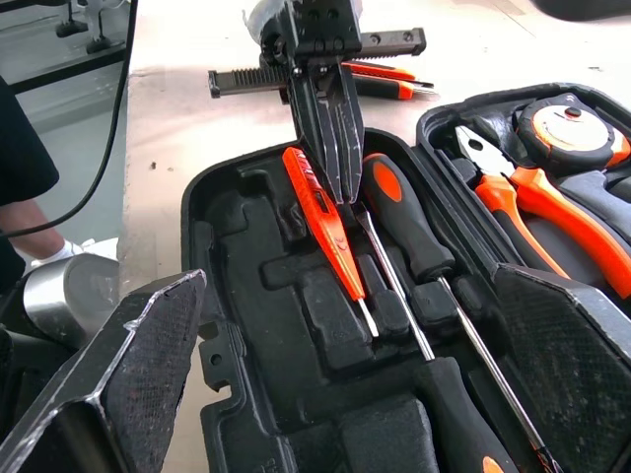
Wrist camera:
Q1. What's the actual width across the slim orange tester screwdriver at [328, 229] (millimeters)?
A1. 15

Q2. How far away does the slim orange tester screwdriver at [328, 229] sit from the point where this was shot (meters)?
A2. 0.194

